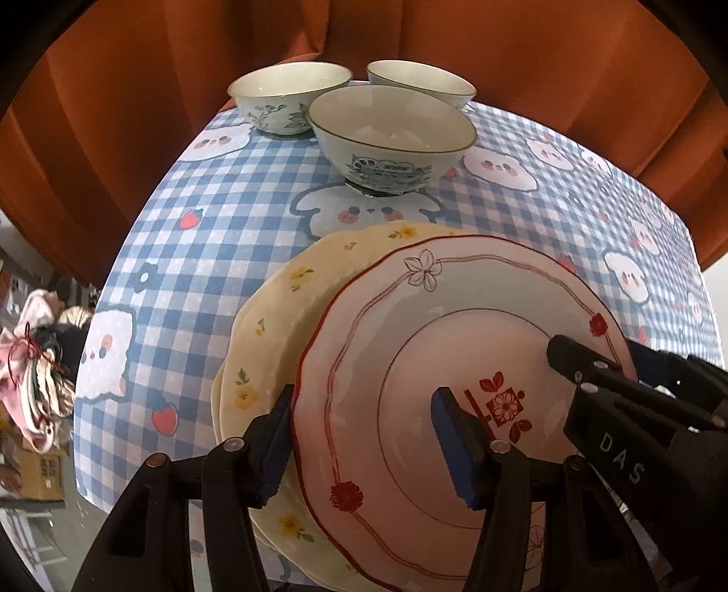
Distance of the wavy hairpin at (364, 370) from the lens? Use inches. wavy hairpin not found
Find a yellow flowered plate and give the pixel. (282, 310)
